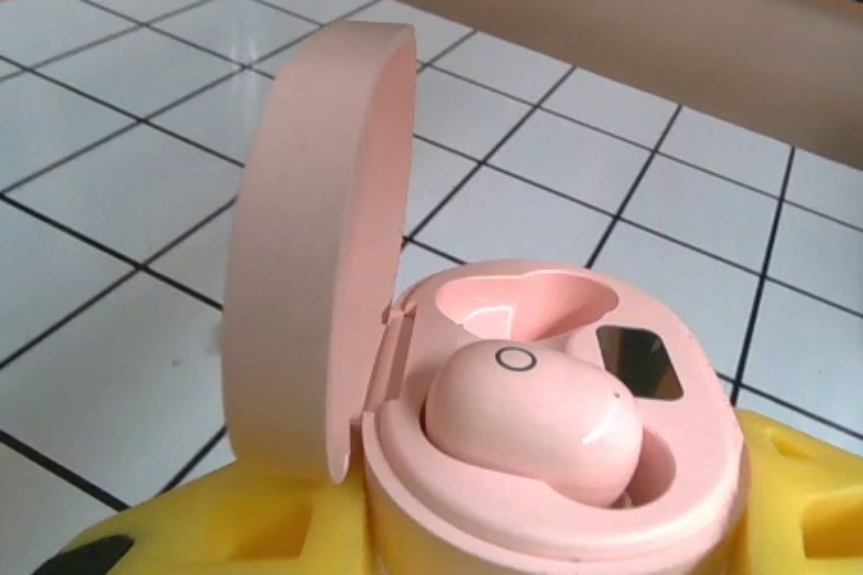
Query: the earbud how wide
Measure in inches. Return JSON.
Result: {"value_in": 0.5}
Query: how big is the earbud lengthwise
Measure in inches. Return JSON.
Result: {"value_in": 0.8}
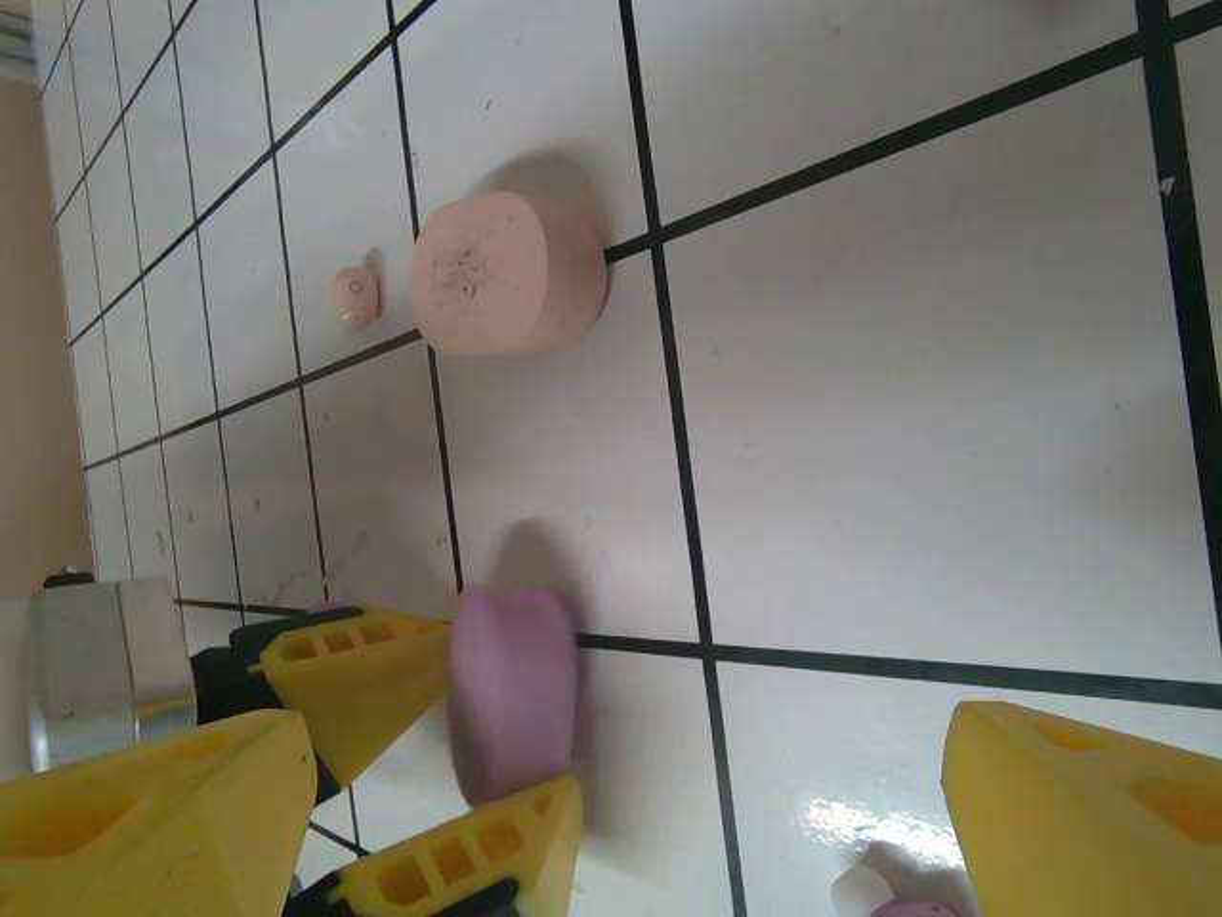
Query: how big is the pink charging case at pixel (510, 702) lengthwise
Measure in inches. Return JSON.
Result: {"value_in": 2.1}
